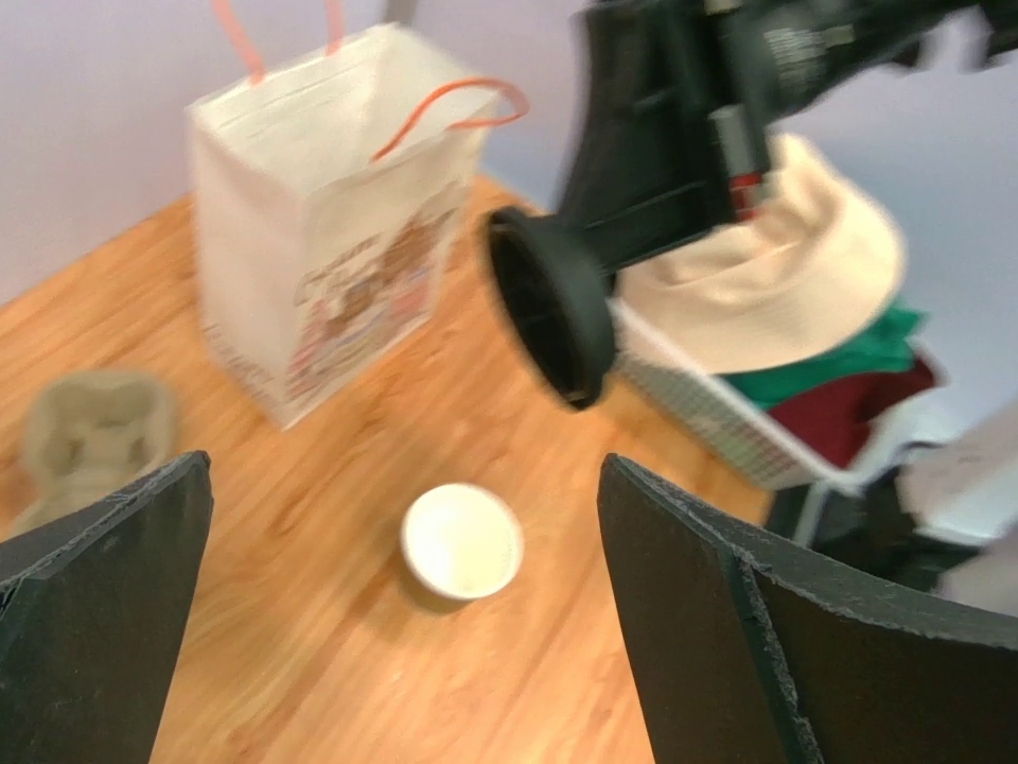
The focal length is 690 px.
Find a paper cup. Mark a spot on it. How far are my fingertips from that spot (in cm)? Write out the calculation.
Where the fingertips would meet: at (403, 476), depth ≈ 14.9 cm
Paper cup: at (461, 528), depth ≈ 54.6 cm
Ahead = object depth - fingertip depth = 54.6 - 14.9 = 39.7 cm
Right of the fingertips ≈ 4.4 cm
Down from the fingertips ≈ 9.2 cm
Total distance = √(ahead² + right² + down²) = √(39.7² + 4.4² + 9.2²) = 41.0 cm
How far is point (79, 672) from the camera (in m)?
0.089
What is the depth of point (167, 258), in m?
0.720
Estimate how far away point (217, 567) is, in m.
0.551
